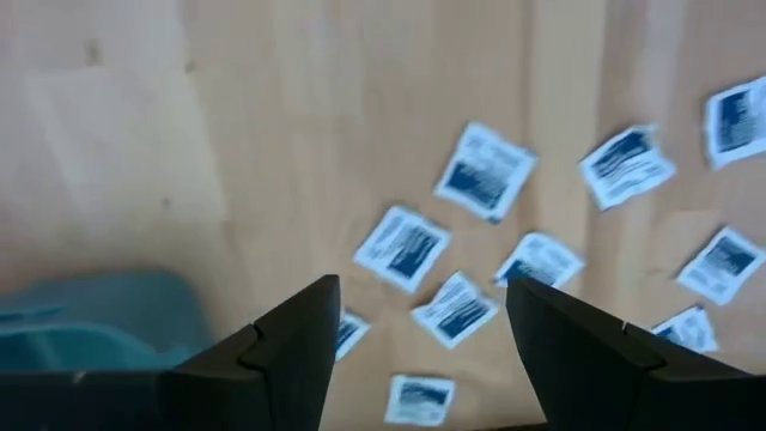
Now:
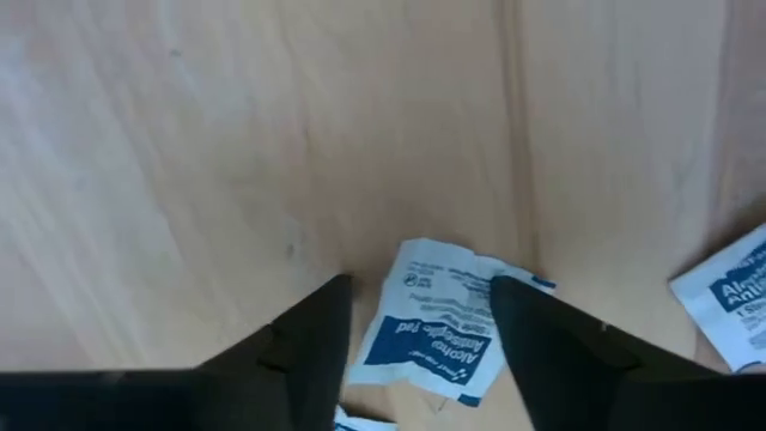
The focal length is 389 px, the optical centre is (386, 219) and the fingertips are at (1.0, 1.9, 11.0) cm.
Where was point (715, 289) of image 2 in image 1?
[594, 168]
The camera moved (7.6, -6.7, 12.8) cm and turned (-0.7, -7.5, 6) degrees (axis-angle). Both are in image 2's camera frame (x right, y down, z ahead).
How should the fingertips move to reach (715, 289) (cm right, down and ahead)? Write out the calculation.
Same point in image 1: (594, 168)
Lens distortion: small
With the camera's turn undone = (594, 168) rotated by (0.7, 7.5, -6) degrees = (658, 133)
Shift in y = 133 − 289 = -156 px
Pixels from centre = 133 − 219 = -86 px
Depth = (focal length × move down − pixels from centre × move ahead) / shift = (389 × (-6.7) − (-86) × 12.8) / (-156) = (-2606.3 − (-1100.8)) / (-156) = -1505.5 / (-156) = 9.7 cm
Right of the camera = (x − centre x) × depth / focal length = (715 − 386) × 9.7 / 389 = 8.2 cm
Down from the camera = (y − centre y) × depth / focal length = (289 − 219) × 9.7 / 389 = 1.7 cm
From the fingertips = (right, down, depth) − fingertips = (8.2, 1.7, 9.7) − (1.0, 1.9, 11.0) = (7.2, -0.2, -1.3) cm
If I closed now, would that point be between the fingertips? no
